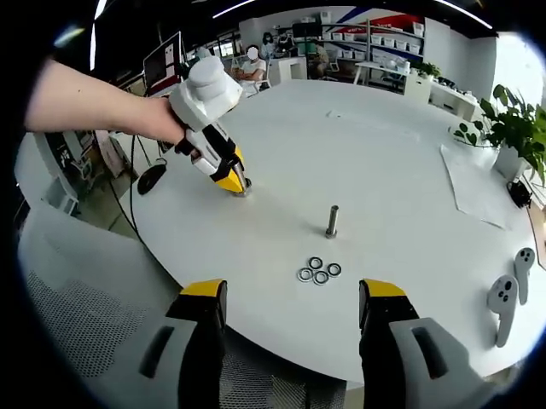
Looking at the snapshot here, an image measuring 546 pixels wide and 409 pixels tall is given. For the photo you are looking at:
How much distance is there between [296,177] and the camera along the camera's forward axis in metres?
0.336

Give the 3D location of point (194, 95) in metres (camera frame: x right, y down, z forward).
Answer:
(-0.096, -0.113, 0.146)

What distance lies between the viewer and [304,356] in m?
0.146

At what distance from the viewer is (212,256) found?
24.6cm

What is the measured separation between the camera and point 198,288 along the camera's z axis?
9.0 cm

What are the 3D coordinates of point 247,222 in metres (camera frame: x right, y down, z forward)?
(-0.061, 0.032, 0.280)

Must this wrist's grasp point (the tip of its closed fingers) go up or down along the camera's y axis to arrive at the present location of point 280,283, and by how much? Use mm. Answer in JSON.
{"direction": "down", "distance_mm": 47}

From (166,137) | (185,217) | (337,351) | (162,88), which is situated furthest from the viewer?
(162,88)

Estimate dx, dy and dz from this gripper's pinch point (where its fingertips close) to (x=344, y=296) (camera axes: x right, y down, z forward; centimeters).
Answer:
(5.9, 6.0, 6.2)

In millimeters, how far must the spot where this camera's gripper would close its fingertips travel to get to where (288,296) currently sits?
93

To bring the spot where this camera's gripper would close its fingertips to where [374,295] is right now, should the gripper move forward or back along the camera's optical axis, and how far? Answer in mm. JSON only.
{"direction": "back", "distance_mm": 47}

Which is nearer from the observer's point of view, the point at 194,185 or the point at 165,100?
the point at 165,100

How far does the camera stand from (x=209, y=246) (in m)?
0.256

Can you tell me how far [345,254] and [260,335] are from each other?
0.497 ft

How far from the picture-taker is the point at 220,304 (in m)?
0.084

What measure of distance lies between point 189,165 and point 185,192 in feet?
0.354

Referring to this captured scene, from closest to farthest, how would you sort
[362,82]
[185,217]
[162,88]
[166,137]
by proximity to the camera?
1. [166,137]
2. [185,217]
3. [162,88]
4. [362,82]

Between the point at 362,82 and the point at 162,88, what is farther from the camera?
the point at 362,82

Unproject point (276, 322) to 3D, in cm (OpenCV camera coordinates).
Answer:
(-1.2, 14.2, 17.8)

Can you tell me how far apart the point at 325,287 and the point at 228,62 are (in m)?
3.777

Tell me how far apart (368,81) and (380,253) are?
17.290 feet

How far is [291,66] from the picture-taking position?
3.111 metres

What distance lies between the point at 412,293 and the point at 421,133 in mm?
507

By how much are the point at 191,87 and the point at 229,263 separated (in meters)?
0.229

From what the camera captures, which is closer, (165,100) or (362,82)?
(165,100)

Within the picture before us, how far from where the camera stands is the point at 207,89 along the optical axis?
5.61 inches

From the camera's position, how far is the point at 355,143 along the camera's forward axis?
398mm
